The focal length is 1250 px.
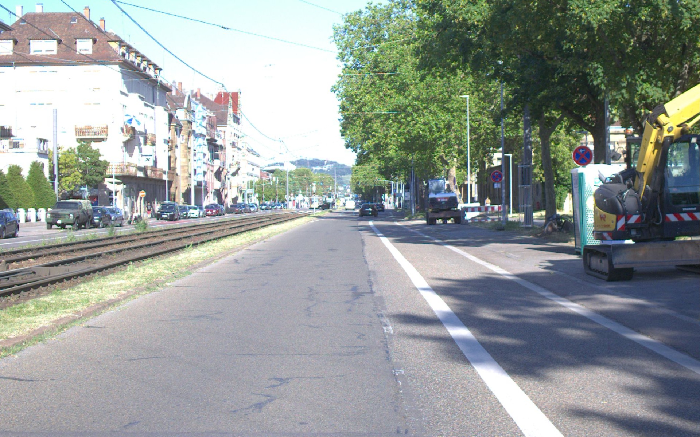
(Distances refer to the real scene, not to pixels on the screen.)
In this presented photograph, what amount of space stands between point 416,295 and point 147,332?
21.0 ft

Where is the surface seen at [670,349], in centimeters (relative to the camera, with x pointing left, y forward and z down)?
(-354, 1368, 148)

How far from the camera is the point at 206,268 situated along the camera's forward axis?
26.4m

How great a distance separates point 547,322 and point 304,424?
8.29 m

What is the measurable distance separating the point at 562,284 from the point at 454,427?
15.2 meters

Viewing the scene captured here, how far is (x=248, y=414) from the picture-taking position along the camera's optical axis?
9114 millimetres

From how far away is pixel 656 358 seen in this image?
42.3ft

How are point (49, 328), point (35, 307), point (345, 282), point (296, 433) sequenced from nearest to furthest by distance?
point (296, 433)
point (49, 328)
point (35, 307)
point (345, 282)

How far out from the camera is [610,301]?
19.4m

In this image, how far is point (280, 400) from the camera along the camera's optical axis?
9640 mm

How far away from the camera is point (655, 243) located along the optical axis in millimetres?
23648

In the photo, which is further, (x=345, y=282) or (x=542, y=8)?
(x=542, y=8)

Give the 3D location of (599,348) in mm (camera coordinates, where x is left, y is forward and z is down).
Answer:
(-2744, 13591, 1455)

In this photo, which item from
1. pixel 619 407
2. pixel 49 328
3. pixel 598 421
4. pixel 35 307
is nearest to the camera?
pixel 598 421

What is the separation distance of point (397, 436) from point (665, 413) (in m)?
2.37

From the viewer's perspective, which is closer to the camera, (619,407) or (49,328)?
(619,407)

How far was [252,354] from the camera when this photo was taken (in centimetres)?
1264

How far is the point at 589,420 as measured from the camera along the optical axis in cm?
908

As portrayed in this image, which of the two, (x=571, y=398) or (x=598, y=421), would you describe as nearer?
(x=598, y=421)

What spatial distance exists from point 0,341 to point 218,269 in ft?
46.9

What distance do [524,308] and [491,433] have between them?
10071 millimetres

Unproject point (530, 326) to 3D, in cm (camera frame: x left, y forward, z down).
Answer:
(-233, 1588, 142)

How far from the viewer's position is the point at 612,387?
10.8 metres
